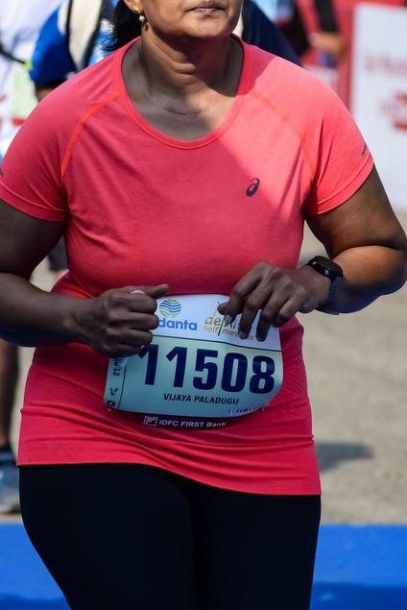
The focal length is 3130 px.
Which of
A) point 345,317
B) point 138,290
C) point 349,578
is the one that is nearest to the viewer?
point 138,290

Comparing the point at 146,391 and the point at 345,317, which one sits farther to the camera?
the point at 345,317

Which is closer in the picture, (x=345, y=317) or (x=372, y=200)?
(x=372, y=200)

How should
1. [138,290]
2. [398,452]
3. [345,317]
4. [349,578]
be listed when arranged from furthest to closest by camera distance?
[345,317], [398,452], [349,578], [138,290]

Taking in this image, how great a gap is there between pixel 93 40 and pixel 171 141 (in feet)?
11.6

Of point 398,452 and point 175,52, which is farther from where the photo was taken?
point 398,452

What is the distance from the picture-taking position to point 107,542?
5337 mm

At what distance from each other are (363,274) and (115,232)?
0.50 meters

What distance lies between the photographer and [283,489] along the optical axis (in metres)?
5.62

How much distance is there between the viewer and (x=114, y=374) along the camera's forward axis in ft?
17.9

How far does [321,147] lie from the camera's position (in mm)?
5616

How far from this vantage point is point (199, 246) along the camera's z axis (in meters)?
5.44

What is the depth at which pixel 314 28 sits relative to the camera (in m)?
30.6

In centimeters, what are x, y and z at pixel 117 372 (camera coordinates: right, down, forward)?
(-15, 12, 545)

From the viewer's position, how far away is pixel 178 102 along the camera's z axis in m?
5.60

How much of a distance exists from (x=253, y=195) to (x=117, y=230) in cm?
25

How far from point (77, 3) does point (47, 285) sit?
9.00m

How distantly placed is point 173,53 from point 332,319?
1072cm

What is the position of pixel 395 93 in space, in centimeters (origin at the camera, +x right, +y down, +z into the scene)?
(142, -156, 2308)

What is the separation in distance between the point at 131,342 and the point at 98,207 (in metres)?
0.37

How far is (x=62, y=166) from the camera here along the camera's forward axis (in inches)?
217

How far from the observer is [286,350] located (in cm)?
580

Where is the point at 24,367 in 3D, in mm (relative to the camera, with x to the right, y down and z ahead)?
(-814, 284, 14230)
